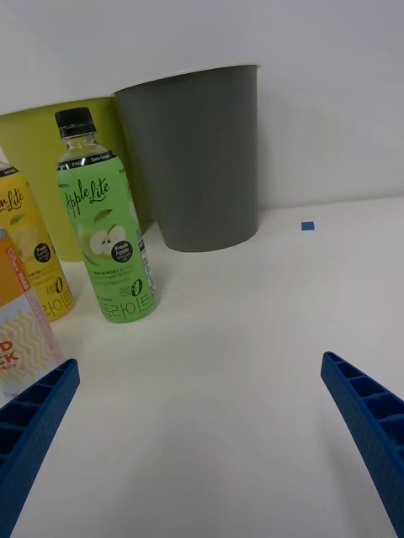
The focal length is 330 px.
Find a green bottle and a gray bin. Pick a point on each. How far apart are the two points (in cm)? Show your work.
Green bottle: pixel (105, 227), depth ≈ 30.1 cm
Gray bin: pixel (197, 160), depth ≈ 42.1 cm
Difference in the image plane ≈ 13.1 cm
Depth difference = 42.1 − 30.1 = 12.0 cm
Total distance = √(difference in the image plane² + depth difference²) = √(13.1² + 12.0²) = 17.8 cm
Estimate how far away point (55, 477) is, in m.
0.202
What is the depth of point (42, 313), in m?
0.261
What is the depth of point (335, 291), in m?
0.334
